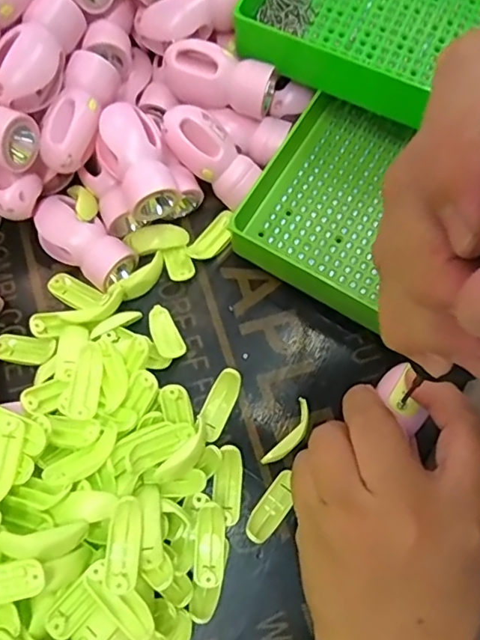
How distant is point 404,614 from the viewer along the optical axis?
217 mm

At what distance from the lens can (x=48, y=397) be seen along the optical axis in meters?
0.280

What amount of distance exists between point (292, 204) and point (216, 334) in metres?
0.093

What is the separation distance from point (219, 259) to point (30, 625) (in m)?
0.216

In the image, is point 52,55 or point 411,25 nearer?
point 52,55

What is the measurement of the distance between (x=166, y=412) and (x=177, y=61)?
0.668ft

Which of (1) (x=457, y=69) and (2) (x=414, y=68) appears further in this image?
(2) (x=414, y=68)

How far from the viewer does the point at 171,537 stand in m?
0.273

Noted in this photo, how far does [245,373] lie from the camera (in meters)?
0.314

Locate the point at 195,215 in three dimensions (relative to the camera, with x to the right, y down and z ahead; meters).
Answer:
(-0.028, -0.067, 0.344)

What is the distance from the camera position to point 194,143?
30.9 centimetres

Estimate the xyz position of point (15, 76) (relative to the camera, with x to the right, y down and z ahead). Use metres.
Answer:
(-0.119, -0.128, 0.285)

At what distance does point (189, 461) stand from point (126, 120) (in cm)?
19.1

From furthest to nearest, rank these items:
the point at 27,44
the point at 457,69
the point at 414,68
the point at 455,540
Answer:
the point at 414,68, the point at 27,44, the point at 455,540, the point at 457,69

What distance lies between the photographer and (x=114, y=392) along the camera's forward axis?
0.286 m

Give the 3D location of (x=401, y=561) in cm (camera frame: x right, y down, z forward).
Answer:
(6.6, 9.9, 21.6)

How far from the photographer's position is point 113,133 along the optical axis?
0.299 meters

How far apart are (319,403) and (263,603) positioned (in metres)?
0.112

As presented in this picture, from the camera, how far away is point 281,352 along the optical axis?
317 mm

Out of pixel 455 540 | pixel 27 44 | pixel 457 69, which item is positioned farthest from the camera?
pixel 27 44

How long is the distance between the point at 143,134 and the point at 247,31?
0.270 ft

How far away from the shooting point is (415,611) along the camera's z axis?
0.711 ft

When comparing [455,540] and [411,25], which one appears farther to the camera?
[411,25]
